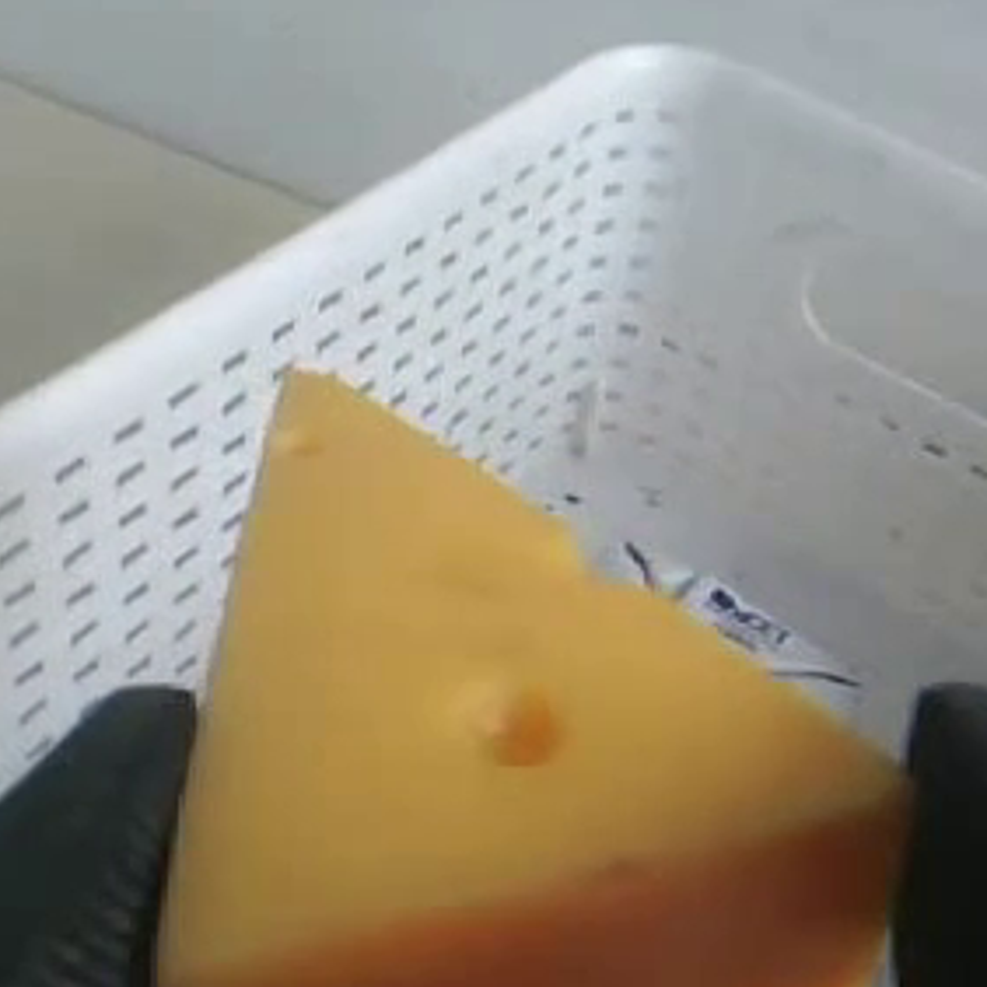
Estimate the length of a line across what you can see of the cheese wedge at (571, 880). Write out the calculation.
Physical size ≈ 4.4 cm
Endpoints: (188, 794), (877, 950)
Apparent size = √((877 - 188)² + (950 - 794)²) = 706 px
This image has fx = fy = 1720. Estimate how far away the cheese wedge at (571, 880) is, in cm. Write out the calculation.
Depth = focal length · physical size / apparent size = 1720 · 4.4 / 706 = 10.7 cm
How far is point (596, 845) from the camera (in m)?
0.100
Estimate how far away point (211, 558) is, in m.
0.259
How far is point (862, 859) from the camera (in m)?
0.107
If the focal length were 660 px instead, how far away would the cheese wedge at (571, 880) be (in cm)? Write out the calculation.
Depth = focal length · physical size / apparent size = 660 · 4.4 / 706 = 4.1 cm
